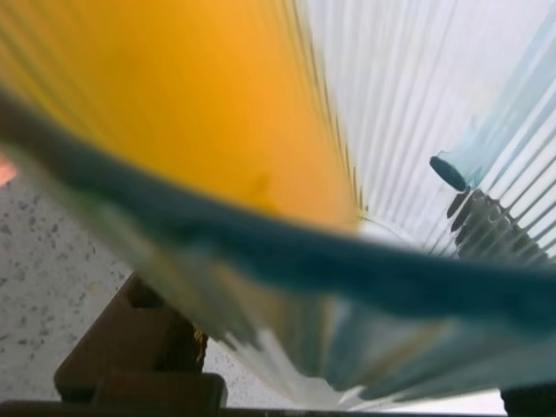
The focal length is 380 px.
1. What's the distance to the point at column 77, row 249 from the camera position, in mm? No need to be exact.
179 mm
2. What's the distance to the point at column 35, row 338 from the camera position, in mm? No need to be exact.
160 mm
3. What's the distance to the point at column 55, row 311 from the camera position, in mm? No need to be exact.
168 mm
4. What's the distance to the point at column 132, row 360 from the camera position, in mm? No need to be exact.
71 mm
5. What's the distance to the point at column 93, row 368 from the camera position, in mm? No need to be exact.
68 mm
